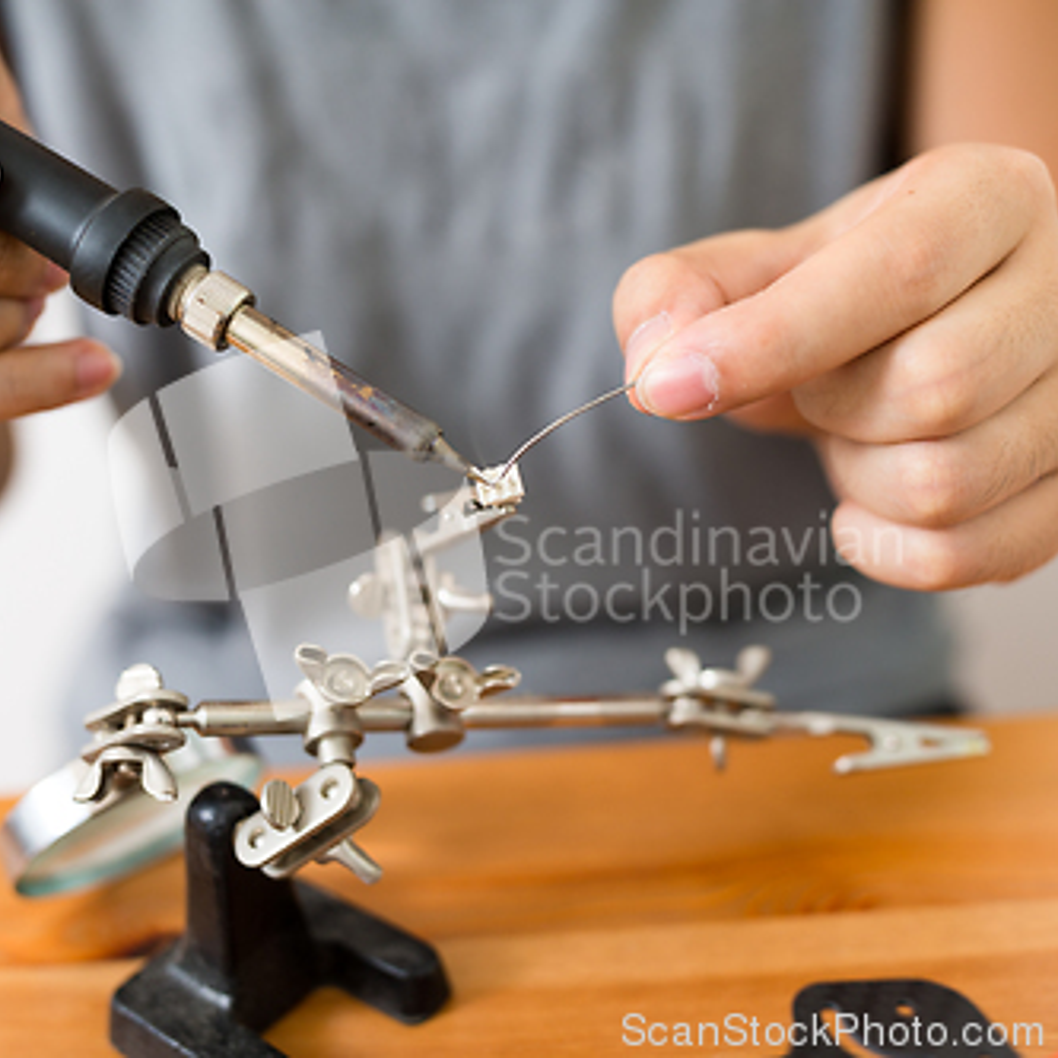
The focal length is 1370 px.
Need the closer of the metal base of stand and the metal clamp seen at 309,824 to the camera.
the metal clamp
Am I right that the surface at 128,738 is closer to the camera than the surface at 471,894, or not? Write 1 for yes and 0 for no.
1
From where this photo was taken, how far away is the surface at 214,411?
10.3 inches
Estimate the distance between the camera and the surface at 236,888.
10.5 inches
